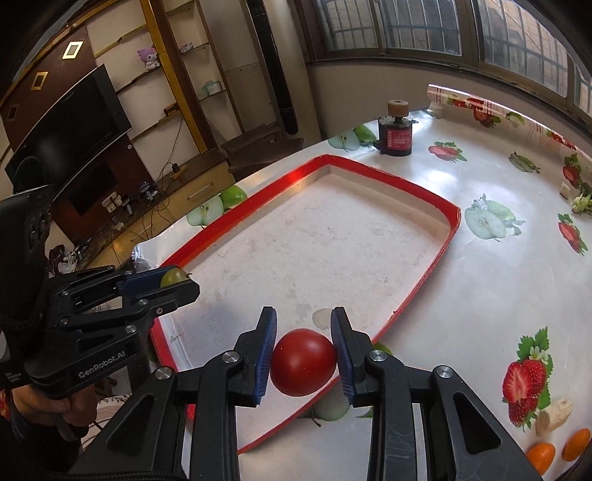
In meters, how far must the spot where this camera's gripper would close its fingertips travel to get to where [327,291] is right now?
0.07

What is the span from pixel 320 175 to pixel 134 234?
1669 millimetres

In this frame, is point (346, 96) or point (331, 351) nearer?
point (331, 351)

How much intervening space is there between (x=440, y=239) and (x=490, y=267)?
6.4cm

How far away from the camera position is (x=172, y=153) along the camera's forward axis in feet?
5.37

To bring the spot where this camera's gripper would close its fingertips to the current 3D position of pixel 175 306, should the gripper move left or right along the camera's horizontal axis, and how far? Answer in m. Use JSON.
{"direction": "left", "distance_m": 0.091}

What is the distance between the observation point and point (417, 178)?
0.28m

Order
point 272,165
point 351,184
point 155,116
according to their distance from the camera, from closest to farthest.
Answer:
point 351,184 < point 272,165 < point 155,116

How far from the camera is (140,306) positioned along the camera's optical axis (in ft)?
0.38

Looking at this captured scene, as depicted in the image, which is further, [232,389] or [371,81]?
[371,81]

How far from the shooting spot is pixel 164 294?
5.49 inches

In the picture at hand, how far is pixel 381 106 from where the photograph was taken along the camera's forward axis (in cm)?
133.1

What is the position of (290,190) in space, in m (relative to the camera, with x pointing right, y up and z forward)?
(-0.015, 0.086, 0.295)

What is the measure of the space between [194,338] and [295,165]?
10.75 inches

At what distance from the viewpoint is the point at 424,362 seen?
0.461ft

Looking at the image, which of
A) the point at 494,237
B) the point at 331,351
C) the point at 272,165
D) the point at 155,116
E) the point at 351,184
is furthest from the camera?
the point at 155,116

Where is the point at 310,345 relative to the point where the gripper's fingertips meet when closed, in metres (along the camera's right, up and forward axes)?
(0.003, -0.004, -0.033)

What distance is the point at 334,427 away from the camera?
0.13 meters

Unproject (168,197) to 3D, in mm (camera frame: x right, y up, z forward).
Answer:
(-987, 424, 1435)

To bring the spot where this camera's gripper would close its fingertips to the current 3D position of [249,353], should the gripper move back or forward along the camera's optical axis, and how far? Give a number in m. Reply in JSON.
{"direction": "back", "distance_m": 0.049}

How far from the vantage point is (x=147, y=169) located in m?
1.55

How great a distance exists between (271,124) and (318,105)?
1.605 feet

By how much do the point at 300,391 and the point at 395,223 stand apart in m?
0.20

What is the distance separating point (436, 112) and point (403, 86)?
3.363ft

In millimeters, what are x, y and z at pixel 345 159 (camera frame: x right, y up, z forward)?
(58, 127, 281)

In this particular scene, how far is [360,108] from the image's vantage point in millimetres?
1493
